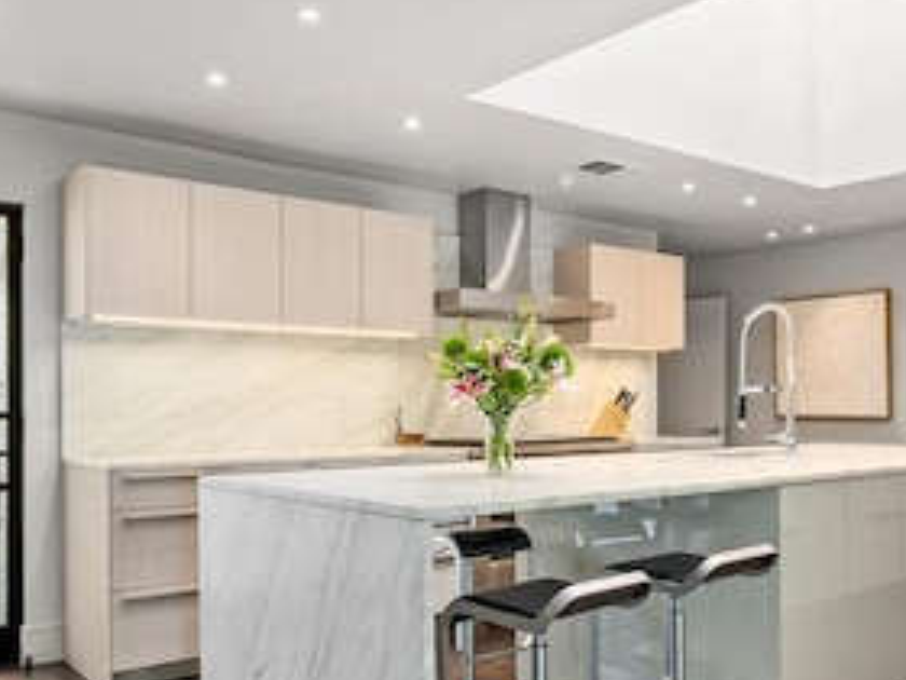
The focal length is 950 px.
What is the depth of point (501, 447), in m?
2.799
